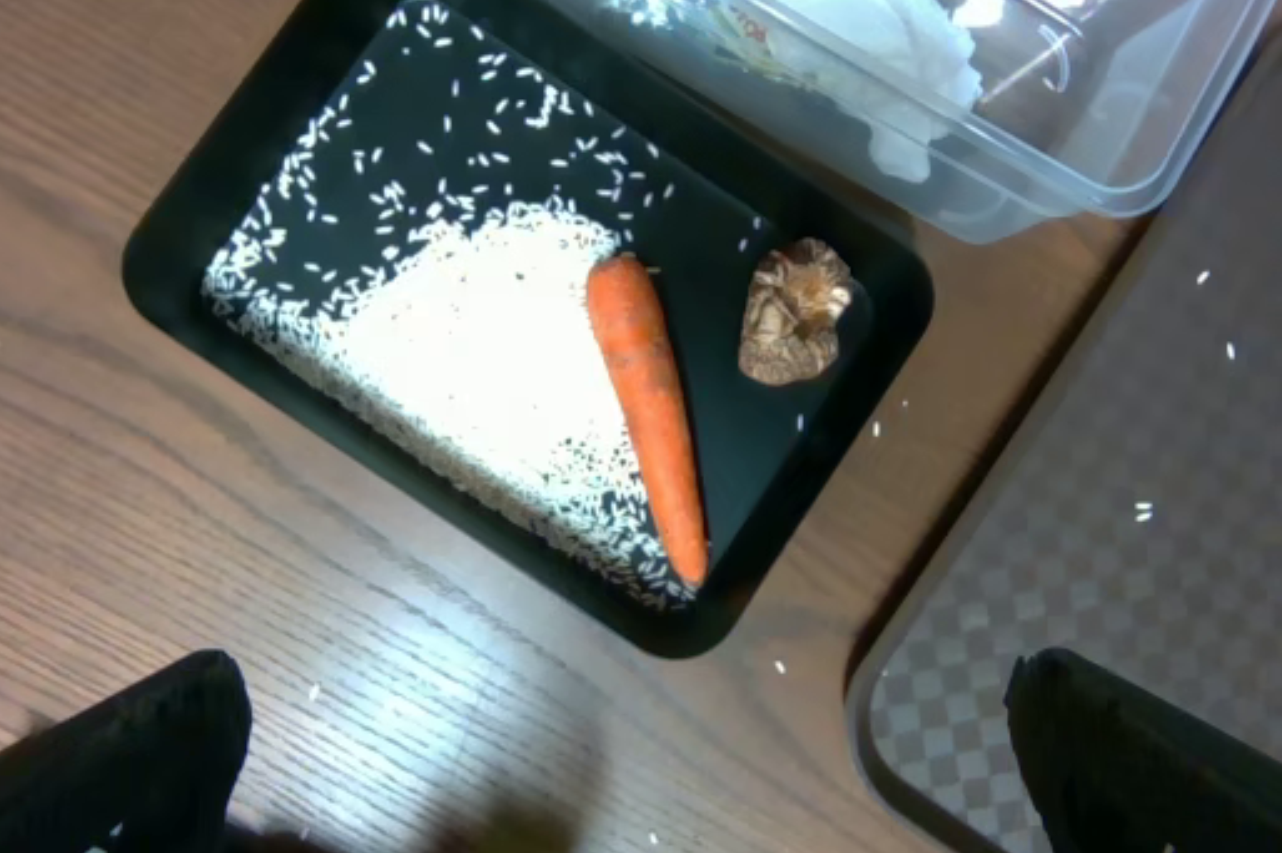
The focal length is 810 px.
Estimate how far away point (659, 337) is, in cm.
32.8
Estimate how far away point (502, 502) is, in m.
0.343
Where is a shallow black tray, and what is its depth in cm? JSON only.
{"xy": [754, 447], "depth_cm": 34.6}
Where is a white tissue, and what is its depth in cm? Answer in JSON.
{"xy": [919, 33], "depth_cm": 33.4}
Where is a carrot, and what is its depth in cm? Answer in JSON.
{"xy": [619, 295], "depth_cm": 32.5}
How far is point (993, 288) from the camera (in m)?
0.356
